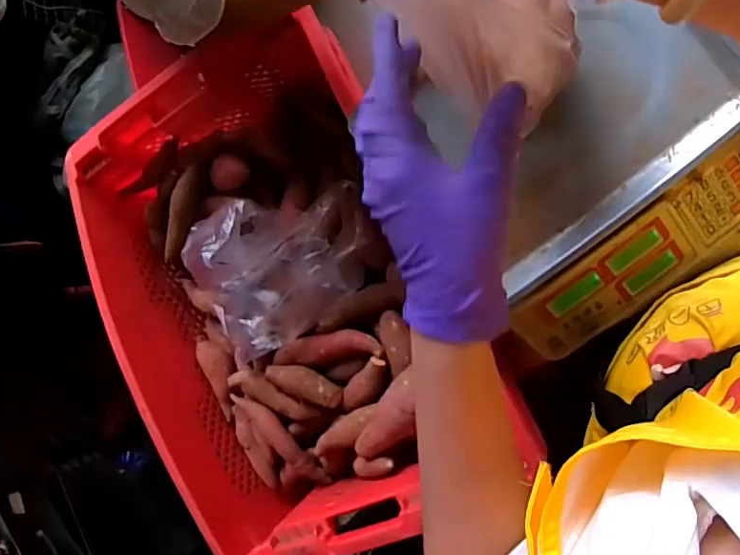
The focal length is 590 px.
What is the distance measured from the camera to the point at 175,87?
74.2 centimetres

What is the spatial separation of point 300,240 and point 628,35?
44.8 centimetres

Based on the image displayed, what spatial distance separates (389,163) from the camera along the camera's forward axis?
11.91 inches

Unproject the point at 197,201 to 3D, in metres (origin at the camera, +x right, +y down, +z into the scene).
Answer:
(-0.251, -0.104, 0.818)

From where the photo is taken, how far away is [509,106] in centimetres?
27.7

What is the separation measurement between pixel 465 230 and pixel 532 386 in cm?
45.6

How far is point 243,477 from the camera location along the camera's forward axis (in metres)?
0.80

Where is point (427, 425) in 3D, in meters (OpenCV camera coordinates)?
(0.034, 0.093, 0.359)

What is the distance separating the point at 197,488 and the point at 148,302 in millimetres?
273

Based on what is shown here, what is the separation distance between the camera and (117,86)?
1735mm

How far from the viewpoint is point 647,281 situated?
1.757ft

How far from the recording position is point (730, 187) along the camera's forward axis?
486 mm

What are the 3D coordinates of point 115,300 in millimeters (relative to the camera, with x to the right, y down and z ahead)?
(-351, 38, 753)

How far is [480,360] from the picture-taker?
0.35 metres

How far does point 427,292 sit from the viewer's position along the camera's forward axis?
1.033 feet
